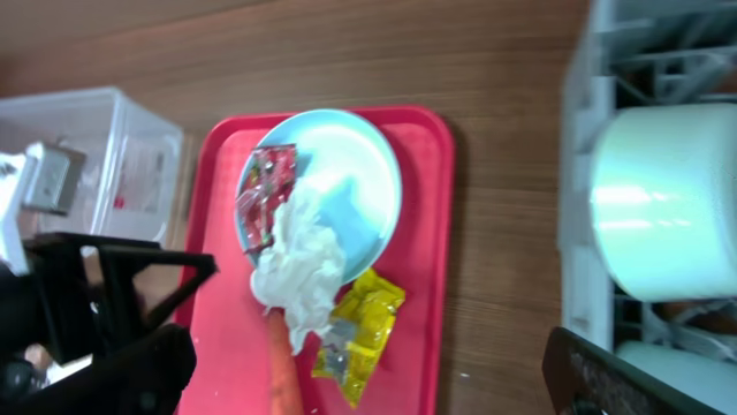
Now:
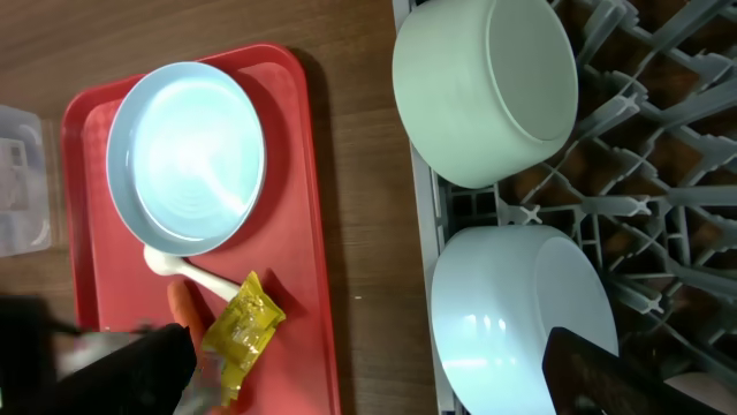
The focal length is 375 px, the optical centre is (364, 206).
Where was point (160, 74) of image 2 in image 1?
[309, 116]
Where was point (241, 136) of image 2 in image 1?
[372, 187]
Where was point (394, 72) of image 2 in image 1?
[595, 174]
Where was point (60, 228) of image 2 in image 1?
[175, 234]
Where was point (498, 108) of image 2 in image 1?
[723, 238]
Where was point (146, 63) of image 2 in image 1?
[292, 102]
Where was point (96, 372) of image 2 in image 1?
on the gripper
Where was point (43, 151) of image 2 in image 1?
[178, 162]
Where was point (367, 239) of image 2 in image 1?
[486, 316]
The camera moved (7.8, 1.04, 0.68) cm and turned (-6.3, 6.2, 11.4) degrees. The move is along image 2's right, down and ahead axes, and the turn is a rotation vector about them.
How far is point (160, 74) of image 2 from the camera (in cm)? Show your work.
Same point in image 1: (309, 116)
Lens distortion: small
Without the rotation = (309, 116) rotated by (6.3, -6.2, -11.4) degrees = (242, 86)
Shift in x = 242 - 160 = 82 px
Pixels from centre = 242 - 364 = -122 px
Depth = (focal length * move right - pixels from centre * move ahead) / shift = (375 * 7.8 - (-122) * 0.68) / 82 = (2925 - (-82.96)) / 82 = 3007.96 / 82 = 36.7 cm
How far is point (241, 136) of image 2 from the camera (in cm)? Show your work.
Same point in image 1: (372, 187)
Lens distortion: small
Without the rotation = (372, 187) rotated by (6.3, -6.2, -11.4) degrees = (323, 148)
Shift in x = 323 - 241 = 82 px
Pixels from centre = 323 - 364 = -41 px
Depth = (focal length * move right - pixels from centre * move ahead) / shift = (375 * 7.8 - (-41) * 0.68) / 82 = (2925 - (-27.88)) / 82 = 2952.88 / 82 = 36.0 cm
